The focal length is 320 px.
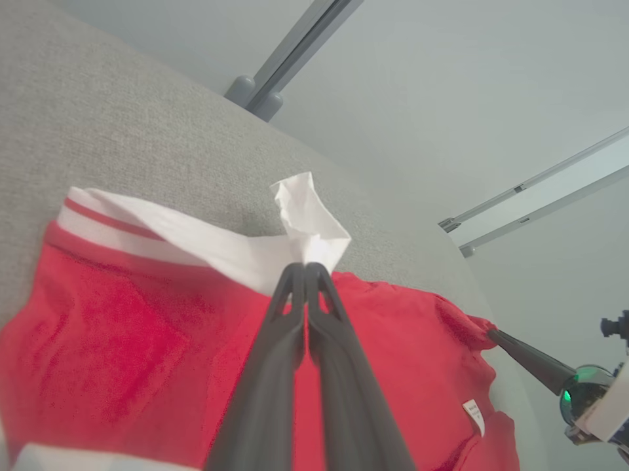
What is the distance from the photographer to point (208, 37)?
0.534 metres

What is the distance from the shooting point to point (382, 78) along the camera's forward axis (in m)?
0.691

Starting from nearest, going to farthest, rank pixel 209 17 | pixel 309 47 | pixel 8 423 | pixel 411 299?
1. pixel 8 423
2. pixel 411 299
3. pixel 209 17
4. pixel 309 47

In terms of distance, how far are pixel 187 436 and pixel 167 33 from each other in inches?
23.41

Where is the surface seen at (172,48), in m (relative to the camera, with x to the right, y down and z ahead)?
(-0.242, -0.321, 0.536)

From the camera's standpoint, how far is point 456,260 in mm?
602

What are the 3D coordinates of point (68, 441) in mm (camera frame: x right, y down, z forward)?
(-83, 70, 105)

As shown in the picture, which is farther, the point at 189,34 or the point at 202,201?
the point at 189,34

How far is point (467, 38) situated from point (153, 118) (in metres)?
0.673

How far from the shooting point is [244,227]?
0.708ft

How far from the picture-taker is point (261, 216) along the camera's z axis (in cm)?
23.5

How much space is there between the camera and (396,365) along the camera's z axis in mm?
255

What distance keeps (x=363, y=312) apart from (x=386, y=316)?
0.030 metres

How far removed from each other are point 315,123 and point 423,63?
265mm

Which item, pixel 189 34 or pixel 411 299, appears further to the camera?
pixel 189 34

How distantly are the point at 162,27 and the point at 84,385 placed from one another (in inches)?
22.61

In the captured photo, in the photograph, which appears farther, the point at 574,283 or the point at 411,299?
the point at 574,283

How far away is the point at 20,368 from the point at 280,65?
2.079ft

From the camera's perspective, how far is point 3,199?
0.411ft

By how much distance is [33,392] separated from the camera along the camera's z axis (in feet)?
0.338

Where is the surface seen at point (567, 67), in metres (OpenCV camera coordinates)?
(0.595, -0.398, 0.741)

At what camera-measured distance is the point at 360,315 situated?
0.826 feet

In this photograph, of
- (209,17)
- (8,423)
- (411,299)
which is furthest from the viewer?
(209,17)
